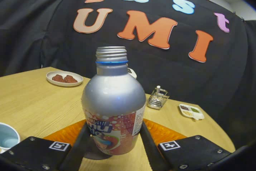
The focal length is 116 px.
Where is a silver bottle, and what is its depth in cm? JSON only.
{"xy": [113, 103], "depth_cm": 9.6}
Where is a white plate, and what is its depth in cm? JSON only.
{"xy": [64, 78], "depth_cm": 67.4}
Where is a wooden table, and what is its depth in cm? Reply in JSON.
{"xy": [22, 103], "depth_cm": 31.7}
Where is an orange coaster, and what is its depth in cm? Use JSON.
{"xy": [163, 133], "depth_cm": 10.0}
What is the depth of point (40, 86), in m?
0.508
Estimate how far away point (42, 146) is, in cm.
6.4
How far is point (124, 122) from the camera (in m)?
0.102
